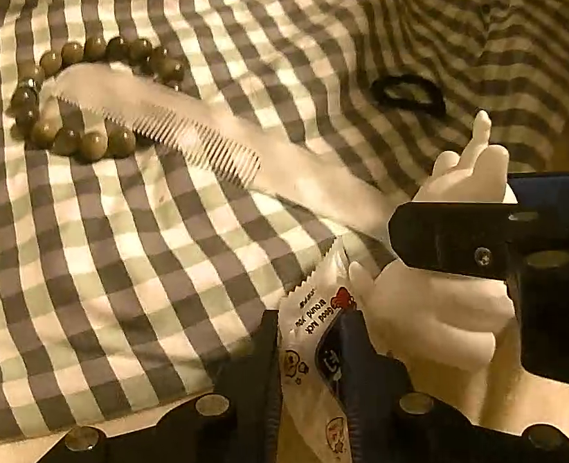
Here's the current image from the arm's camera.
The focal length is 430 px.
<question>Pick the farther one: the spot at (x=162, y=89) or the spot at (x=87, y=422).</question>
<answer>The spot at (x=162, y=89)</answer>
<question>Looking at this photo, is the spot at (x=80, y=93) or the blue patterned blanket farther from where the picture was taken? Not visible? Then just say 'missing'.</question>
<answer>missing</answer>
<question>Is distance camera to the sachet smaller than 17 cm? (Y/N)
Not visible? Then just say 'missing'.</question>
<answer>Y</answer>
